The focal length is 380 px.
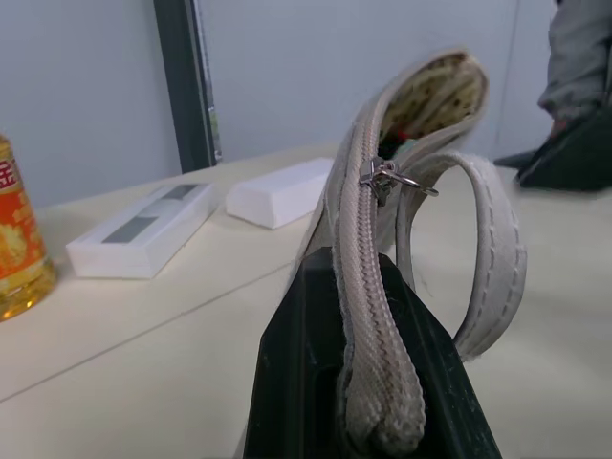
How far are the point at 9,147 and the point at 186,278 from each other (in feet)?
0.54

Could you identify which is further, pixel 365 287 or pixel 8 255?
pixel 8 255

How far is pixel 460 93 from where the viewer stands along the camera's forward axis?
122mm

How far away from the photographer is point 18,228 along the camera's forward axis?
0.28 meters

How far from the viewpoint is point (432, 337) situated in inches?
2.37

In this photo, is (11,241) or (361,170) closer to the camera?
(361,170)

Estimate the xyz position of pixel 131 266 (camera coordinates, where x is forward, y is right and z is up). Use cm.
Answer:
(32.7, -15.3, -3.1)

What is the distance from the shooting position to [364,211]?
7.0 cm

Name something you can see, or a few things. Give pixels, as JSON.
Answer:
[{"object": "highlighter", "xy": [404, 147]}]

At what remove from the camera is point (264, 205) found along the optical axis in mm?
413

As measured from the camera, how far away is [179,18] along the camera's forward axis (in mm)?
836

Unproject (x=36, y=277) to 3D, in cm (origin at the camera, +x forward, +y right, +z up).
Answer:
(29.8, -21.6, -3.8)

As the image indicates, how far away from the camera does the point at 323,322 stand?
0.06 m

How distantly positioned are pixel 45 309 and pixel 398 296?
0.32 meters

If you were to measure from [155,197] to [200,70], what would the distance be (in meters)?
0.58

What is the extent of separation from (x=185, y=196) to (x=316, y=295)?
1.293 feet

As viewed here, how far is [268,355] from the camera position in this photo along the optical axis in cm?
6.0

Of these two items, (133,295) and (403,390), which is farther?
(133,295)
